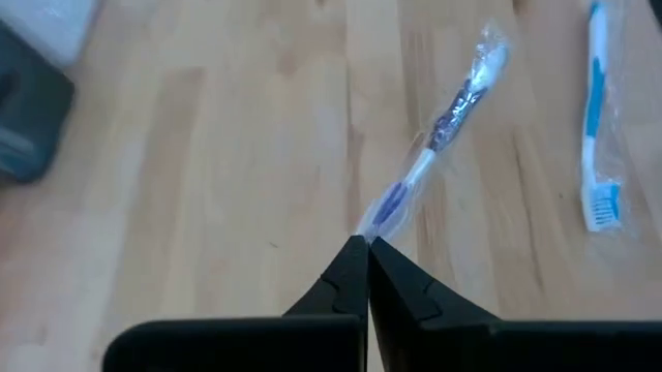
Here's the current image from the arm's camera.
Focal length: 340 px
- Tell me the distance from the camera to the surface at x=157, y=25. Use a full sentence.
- The camera sees the surface at x=157, y=25 at a depth of 365 mm.
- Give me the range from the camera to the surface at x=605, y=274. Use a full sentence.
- From the viewpoint of this photo, the surface at x=605, y=274 is 198 mm away.
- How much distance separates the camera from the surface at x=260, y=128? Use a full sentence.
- The distance from the camera to the surface at x=260, y=128 comes out to 287 mm.
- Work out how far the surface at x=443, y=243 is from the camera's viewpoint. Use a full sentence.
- The surface at x=443, y=243 is at a depth of 223 mm.
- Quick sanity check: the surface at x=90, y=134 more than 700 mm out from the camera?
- No
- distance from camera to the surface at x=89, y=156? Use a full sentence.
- The distance from the camera to the surface at x=89, y=156 comes out to 315 mm.
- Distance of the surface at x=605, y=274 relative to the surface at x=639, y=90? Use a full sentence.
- The Euclidean distance from the surface at x=639, y=90 to the surface at x=605, y=274 measures 136 mm.
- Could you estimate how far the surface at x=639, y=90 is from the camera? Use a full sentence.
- The surface at x=639, y=90 is at a depth of 232 mm.
